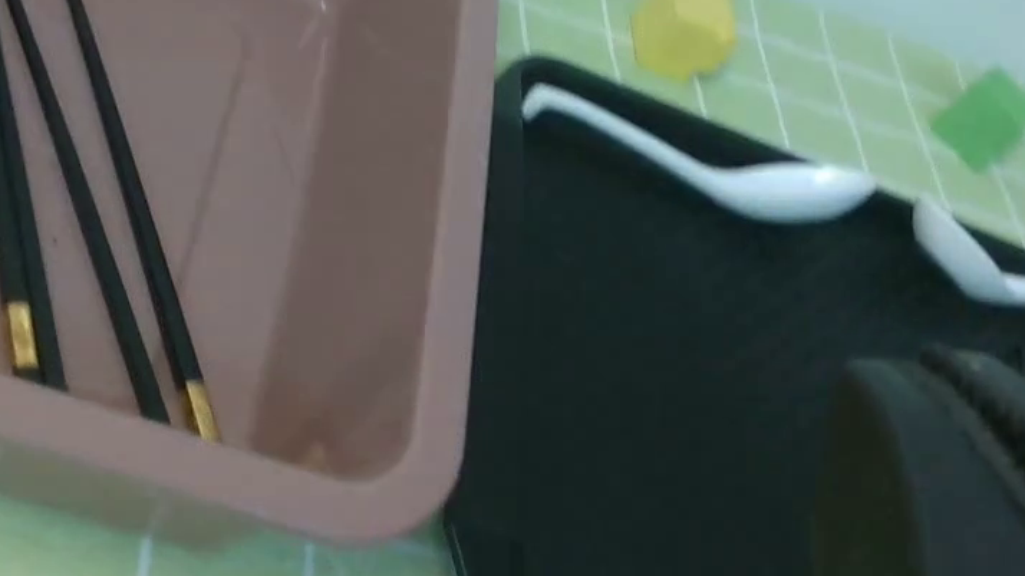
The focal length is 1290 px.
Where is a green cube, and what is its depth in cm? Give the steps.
Location: (992, 115)
Edge pixels: (954, 151), (1018, 87)
Apparent size = sqrt((1018 - 954)^2 + (151 - 87)^2) = 91 px
Physical size: about 4.6 cm
Depth = focal length * physical size / apparent size = 1290 * 4.6 / 91 = 65.2 cm
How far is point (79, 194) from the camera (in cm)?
41.8
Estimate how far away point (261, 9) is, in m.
0.52
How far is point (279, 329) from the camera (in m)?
0.42
